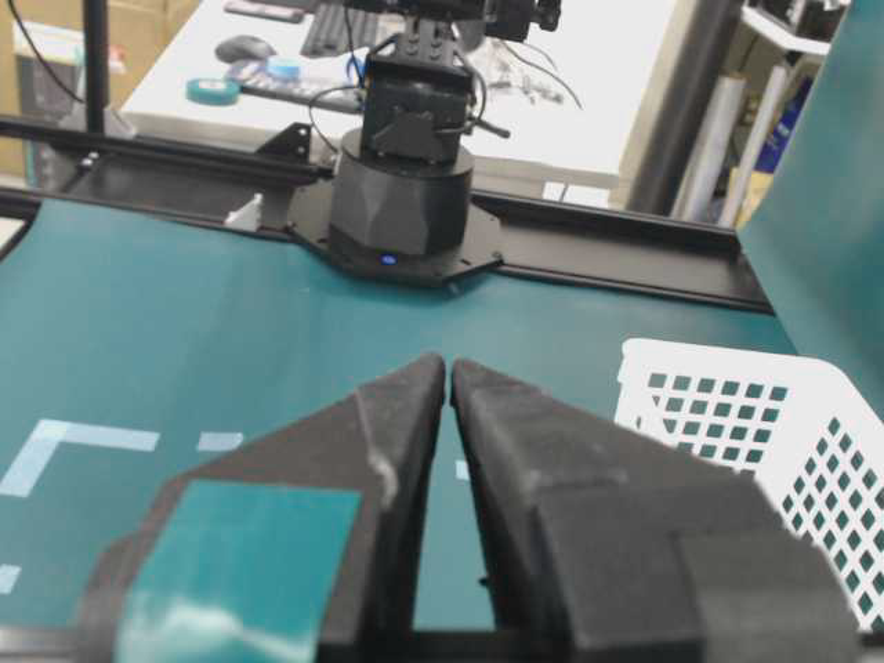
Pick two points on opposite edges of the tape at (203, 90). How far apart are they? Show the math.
Real span ≈ 7.1 cm
Edge pixels: (187, 92), (239, 92)
Span in the image = 239 - 187 = 52 px
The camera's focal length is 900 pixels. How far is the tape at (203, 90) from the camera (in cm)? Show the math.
Depth = focal length · real span / span in the image = 900 · 7.1 / 52 = 122.9 cm
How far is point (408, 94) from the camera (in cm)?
75.4
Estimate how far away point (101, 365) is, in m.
0.617
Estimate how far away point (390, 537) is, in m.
0.097
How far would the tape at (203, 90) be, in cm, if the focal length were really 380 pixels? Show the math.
Depth = focal length · real span / span in the image = 380 · 7.1 / 52 = 51.9 cm
